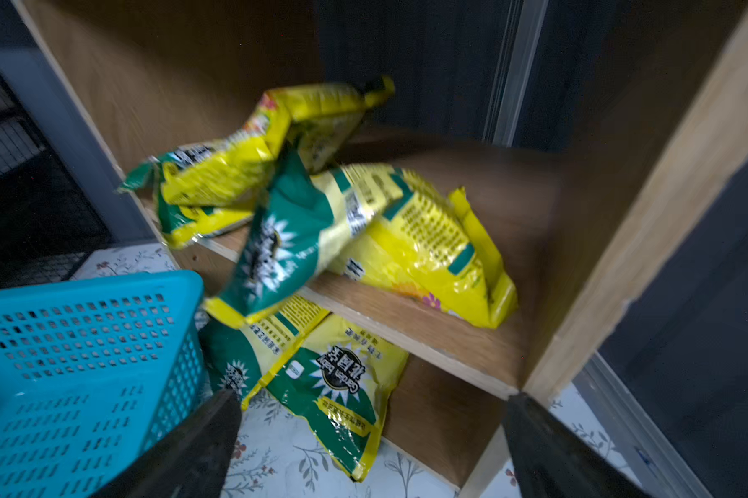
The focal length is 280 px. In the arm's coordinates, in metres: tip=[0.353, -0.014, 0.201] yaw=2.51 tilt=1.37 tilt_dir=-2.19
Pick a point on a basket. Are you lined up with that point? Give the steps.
Basket: pixel (93, 289)
Spot straight below the gripper: below the picture
Gap right in the picture: about -0.273 m
Gap up in the picture: about 0.141 m
Picture right, in the arm's axes = (cos(yaw), sin(yaw)) = (cos(2.51), sin(2.51)) = (-0.807, 0.590)
Picture up, in the arm's axes = (-sin(yaw), cos(yaw)) = (-0.590, -0.807)
Move = gap right * picture right + gap up * picture up = -0.273 * (-0.807, 0.590) + 0.141 * (-0.590, -0.807) = (0.137, -0.275) m
Target = tip + move = (0.353, -0.014) + (0.137, -0.275) = (0.490, -0.289) m
Distance to move = sqrt(0.137^2 + (-0.275)^2) = 0.307 m
Lined up (within 0.02 m)? 0.307 >= 0.02, so no
